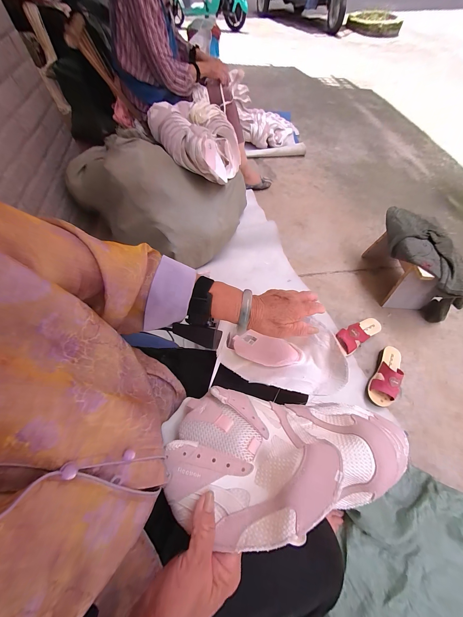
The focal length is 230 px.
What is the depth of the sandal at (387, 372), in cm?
78.3
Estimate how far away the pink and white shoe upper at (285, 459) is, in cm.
26.3
